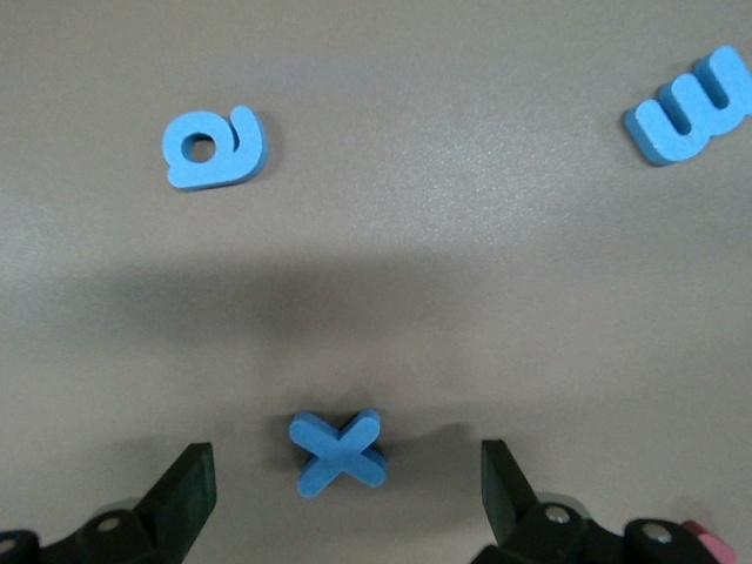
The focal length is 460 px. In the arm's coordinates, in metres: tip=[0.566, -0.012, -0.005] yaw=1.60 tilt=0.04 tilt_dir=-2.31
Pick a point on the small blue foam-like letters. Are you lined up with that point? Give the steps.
Small blue foam-like letters: at (338, 451)
Spot straight below the gripper: (348, 449)
Error right in the picture ≈ -0.003 m
Error up in the picture ≈ 0.003 m
Picture right, in the arm's axes = (cos(yaw), sin(yaw)) = (cos(1.60), sin(1.60)) = (-0.029, 1.000)
Picture up, in the arm's axes = (-sin(yaw), cos(yaw)) = (-1.000, -0.029)
Move = error right × picture right + error up × picture up = -0.003 × (-0.029, 1.000) + 0.003 × (-1.000, -0.029) = (-0.003, -0.003) m
Target = tip + move = (0.566, -0.012) + (-0.003, -0.003) = (0.563, -0.015) m
Length of the move = √((-0.003)² + (-0.003)²) = 0.004 m
Lined up (within 0.02 m)? 0.004 < 0.02, so yes
